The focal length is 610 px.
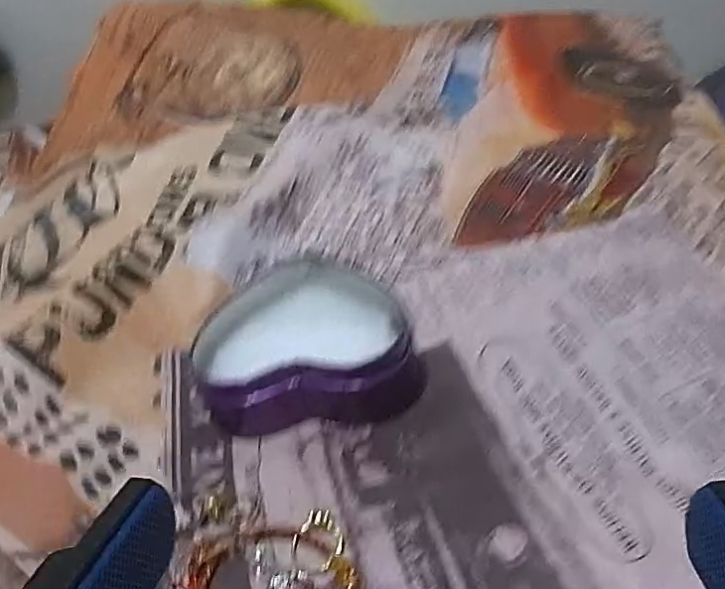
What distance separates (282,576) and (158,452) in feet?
0.30

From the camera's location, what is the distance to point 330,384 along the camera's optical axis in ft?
0.84

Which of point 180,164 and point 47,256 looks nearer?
point 47,256

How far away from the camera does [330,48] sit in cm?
72.4

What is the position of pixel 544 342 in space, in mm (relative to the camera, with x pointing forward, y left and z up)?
(284, -87, -23)

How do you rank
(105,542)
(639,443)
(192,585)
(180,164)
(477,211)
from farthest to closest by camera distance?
(180,164) > (477,211) > (639,443) > (192,585) > (105,542)

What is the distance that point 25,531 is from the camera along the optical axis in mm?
201

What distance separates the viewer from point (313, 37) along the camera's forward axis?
742 millimetres

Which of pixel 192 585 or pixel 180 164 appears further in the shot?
pixel 180 164

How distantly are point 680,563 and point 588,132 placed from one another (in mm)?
467

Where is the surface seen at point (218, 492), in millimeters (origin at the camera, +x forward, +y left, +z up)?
(244, 61, -82)

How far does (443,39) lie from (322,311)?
24.95 inches

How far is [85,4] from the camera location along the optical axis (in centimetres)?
140.8

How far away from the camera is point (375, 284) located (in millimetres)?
295

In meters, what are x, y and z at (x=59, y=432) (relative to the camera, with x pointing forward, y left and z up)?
(0.257, 0.143, -0.062)

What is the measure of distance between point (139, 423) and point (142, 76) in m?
0.52

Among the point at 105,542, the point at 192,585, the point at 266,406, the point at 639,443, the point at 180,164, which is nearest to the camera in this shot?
the point at 105,542

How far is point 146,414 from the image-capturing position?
0.28 m

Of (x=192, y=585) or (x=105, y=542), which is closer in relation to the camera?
(x=105, y=542)

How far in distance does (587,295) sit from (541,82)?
414 mm

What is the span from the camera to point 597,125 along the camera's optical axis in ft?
1.83

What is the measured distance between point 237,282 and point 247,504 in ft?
0.50

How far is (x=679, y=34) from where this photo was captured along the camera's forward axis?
1.30 m
